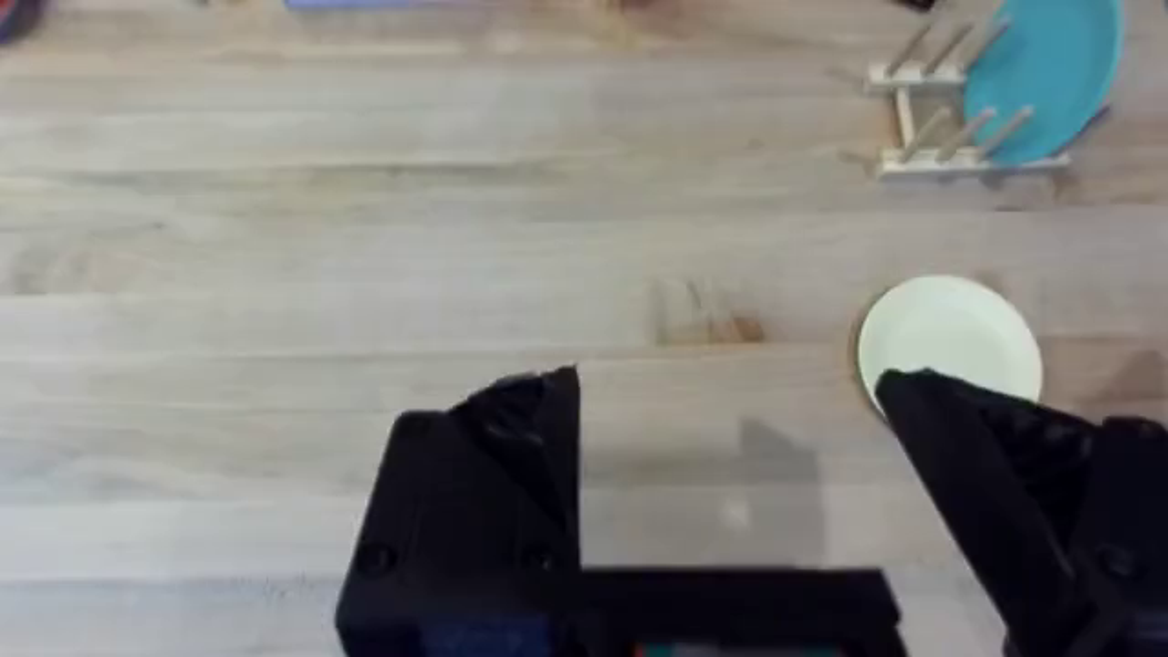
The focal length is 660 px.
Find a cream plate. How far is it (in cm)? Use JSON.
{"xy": [949, 338], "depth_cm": 43.3}
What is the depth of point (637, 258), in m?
0.451
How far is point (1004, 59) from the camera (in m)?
0.436
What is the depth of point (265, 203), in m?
0.464
